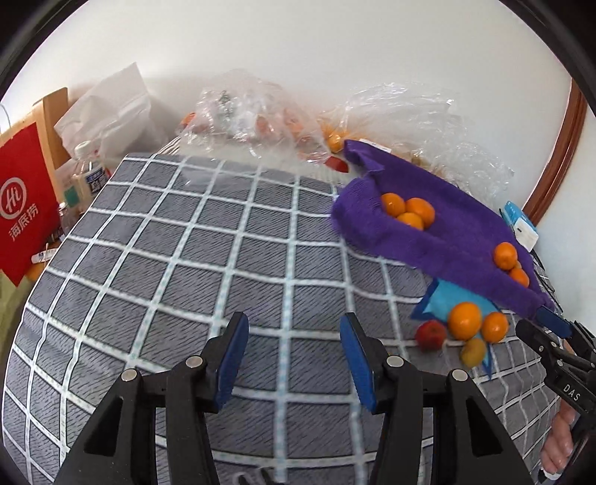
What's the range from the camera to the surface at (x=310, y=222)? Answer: 204 mm.
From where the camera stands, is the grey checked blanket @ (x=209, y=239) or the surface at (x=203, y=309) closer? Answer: The surface at (x=203, y=309).
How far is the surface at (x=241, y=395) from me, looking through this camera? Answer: 103 mm.
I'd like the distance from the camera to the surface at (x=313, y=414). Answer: 102 mm.
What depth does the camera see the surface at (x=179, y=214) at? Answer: 178 mm.
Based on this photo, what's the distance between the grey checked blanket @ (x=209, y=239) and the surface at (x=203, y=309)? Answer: 61 mm.
